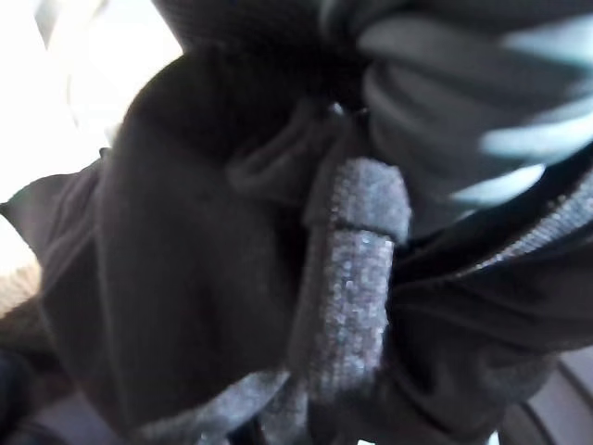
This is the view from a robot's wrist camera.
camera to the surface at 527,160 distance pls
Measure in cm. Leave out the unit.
6.9
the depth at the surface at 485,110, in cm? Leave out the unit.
6.2
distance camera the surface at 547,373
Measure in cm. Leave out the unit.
8.5
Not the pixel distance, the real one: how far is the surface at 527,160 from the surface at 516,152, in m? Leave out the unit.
0.005
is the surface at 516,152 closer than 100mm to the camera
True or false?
true
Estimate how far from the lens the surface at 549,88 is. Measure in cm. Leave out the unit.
5.5
